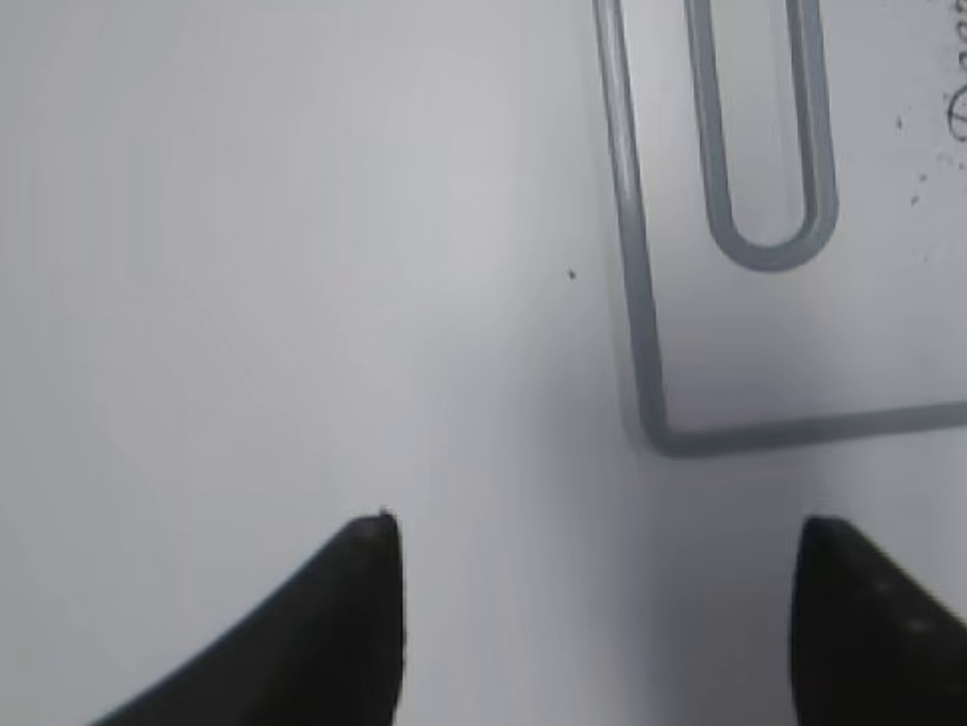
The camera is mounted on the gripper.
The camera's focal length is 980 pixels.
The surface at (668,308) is 0.000 metres above the work surface.
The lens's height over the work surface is 0.314 metres.
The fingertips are 0.199 metres off the work surface.
